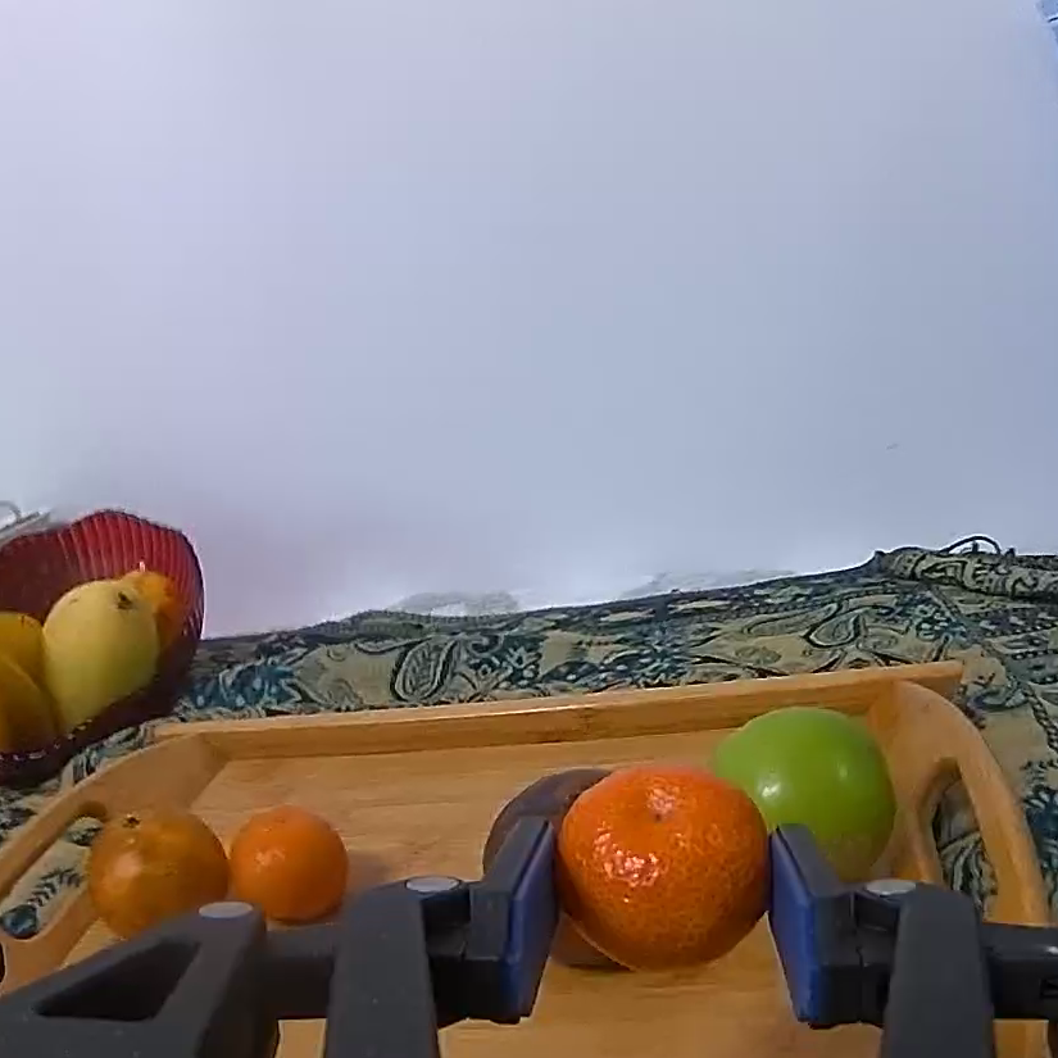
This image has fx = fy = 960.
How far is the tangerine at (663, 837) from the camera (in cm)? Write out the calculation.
Real size ≈ 3.0 cm
Opposite edges: (663, 764), (663, 967)
Size in the image = 967 - 764 = 203 px
Distance = focal length * real size / size in the image = 960 * 3.0 / 203 = 14.2 cm
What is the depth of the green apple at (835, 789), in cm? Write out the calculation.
Real size ≈ 5.3 cm
Opposite edges: (741, 727), (891, 826)
Size in the image = sqrt((891 - 741)^2 + (826 - 727)^2) = 180 px
Distance = focal length * real size / size in the image = 960 * 5.3 / 180 = 28.3 cm
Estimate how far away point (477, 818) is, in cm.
35.6
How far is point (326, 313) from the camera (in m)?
0.646
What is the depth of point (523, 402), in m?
0.661
